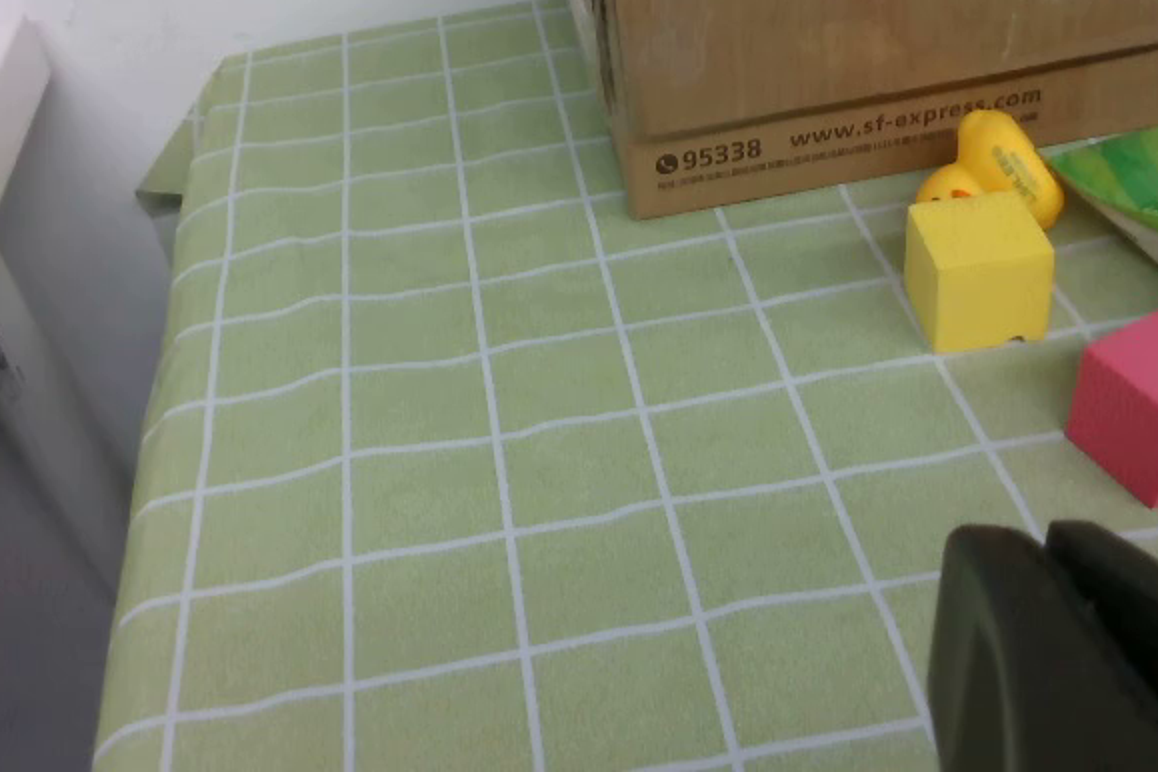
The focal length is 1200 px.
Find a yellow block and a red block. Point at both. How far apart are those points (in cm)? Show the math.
Yellow block: at (979, 253), depth ≈ 39.0 cm
Red block: at (1139, 391), depth ≈ 33.9 cm
Difference in the image plane ≈ 4.9 cm
Depth difference = 39.0 - 33.9 = 5.1 cm
Total distance = √(difference in the image plane² + depth difference²) = √(4.9² + 5.1²) = 7.1 cm
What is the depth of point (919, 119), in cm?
46.3
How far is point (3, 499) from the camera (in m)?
0.78
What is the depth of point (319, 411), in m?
0.42
